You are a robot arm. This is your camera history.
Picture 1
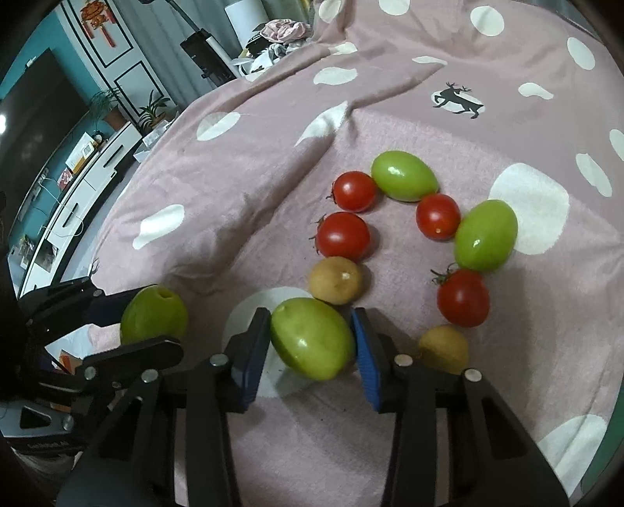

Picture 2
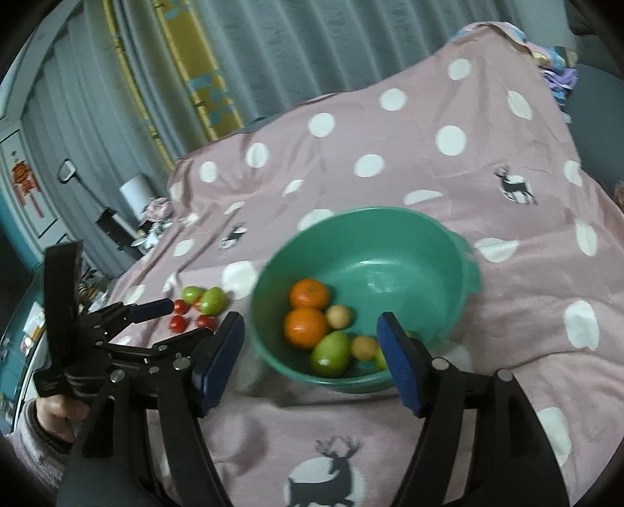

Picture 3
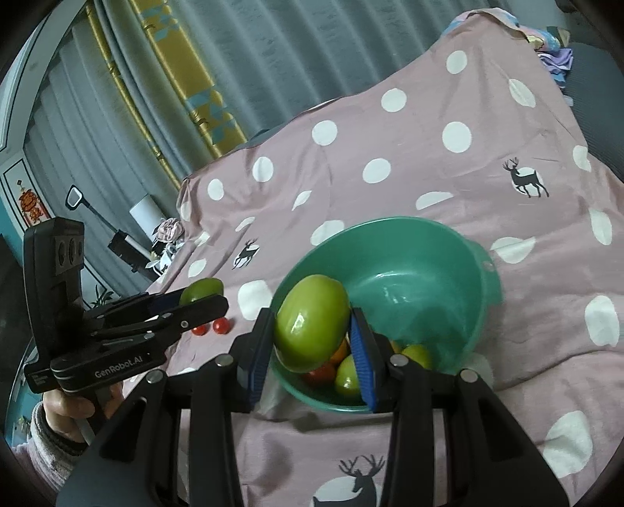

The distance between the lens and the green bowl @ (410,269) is 27 cm.
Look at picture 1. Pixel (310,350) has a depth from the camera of 9 cm.
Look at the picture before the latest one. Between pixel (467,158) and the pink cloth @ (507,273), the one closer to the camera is the pink cloth @ (507,273).
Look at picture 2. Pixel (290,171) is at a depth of 61 cm.
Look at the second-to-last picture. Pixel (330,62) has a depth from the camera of 76 cm.
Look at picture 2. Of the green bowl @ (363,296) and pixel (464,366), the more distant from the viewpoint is the green bowl @ (363,296).
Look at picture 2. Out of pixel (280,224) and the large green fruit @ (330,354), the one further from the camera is pixel (280,224).
